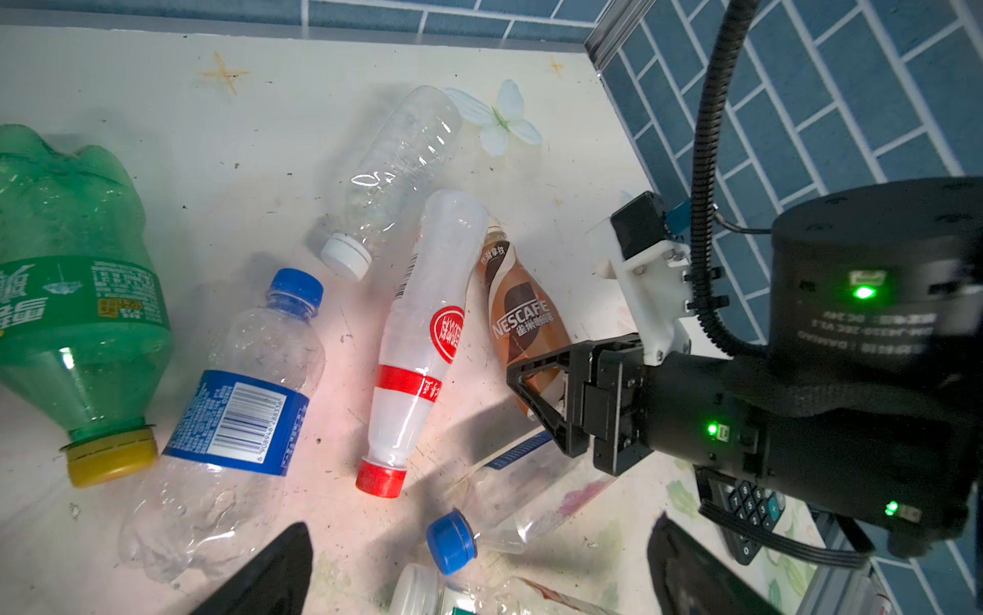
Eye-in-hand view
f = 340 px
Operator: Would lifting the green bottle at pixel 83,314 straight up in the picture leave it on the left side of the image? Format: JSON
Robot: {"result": "yes"}
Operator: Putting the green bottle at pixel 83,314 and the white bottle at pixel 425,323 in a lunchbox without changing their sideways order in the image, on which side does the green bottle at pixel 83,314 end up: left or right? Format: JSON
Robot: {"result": "left"}
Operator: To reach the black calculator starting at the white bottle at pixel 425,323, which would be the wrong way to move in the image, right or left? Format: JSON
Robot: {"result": "left"}
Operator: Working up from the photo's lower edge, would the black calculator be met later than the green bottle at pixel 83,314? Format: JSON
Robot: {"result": "no"}
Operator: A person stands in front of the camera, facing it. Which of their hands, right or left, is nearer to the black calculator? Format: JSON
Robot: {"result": "left"}
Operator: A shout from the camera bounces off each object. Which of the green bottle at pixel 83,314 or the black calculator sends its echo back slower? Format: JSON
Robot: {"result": "the black calculator"}
